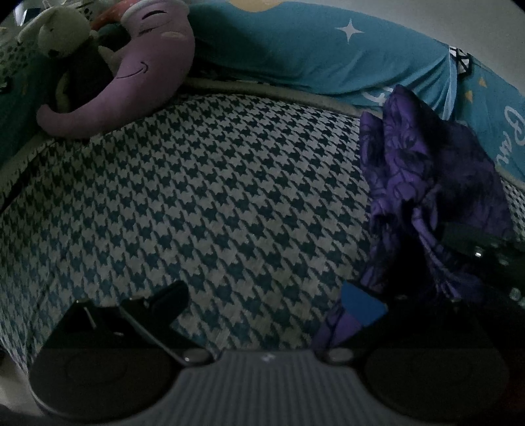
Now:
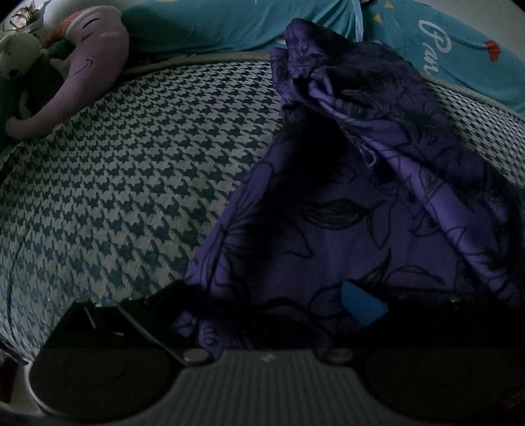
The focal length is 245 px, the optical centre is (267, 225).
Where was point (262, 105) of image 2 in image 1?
[346, 192]
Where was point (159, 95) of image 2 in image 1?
[224, 134]
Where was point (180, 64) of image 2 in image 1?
[250, 92]
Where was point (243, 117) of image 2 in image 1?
[325, 207]
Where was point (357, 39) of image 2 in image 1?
[443, 115]
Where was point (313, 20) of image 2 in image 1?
[406, 80]
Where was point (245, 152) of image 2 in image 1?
[326, 266]
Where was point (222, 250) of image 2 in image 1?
hidden
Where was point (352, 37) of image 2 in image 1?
[440, 111]
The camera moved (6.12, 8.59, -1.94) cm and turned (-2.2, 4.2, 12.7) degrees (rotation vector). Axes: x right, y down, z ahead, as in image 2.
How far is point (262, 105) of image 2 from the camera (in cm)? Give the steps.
Same point in image 1: (346, 192)
Lens distortion: too large to triangulate
Depth by eye ≈ 27.1 cm
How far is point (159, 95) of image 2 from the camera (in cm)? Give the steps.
Same point in image 1: (224, 134)
Lens distortion: too large to triangulate
Depth by eye ≈ 30.8 cm
